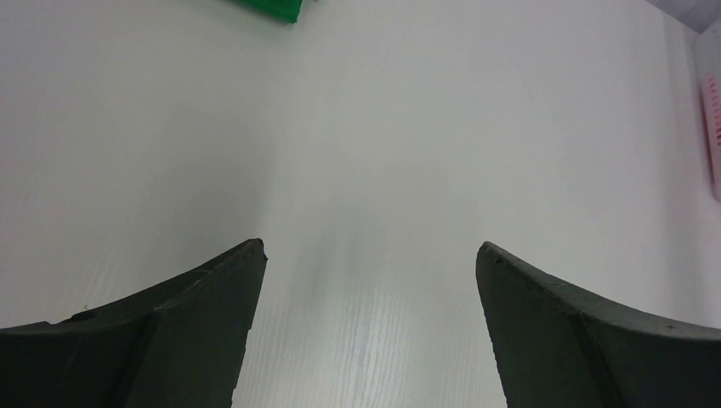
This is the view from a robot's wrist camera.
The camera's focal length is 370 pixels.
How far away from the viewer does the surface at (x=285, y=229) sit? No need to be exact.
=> 29 centimetres
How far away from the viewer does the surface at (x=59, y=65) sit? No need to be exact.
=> 25 centimetres
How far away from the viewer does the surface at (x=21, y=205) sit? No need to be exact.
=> 23 centimetres
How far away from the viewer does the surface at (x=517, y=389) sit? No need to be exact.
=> 11 centimetres
